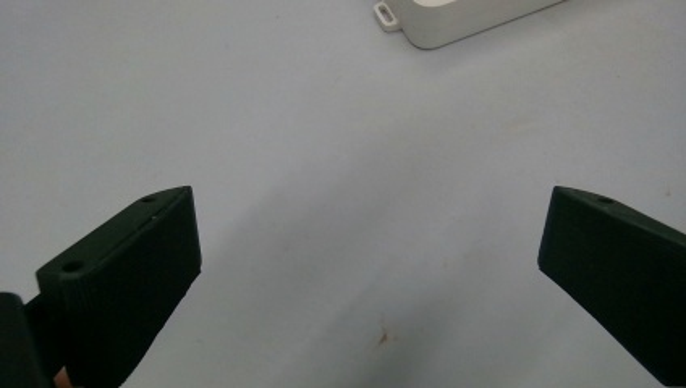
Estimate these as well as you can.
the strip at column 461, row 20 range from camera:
18.0 centimetres
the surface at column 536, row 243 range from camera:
14.2 centimetres
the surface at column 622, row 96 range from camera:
15.9 centimetres
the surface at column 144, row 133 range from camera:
19.9 centimetres
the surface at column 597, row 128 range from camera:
15.5 centimetres
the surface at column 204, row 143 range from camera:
19.0 centimetres
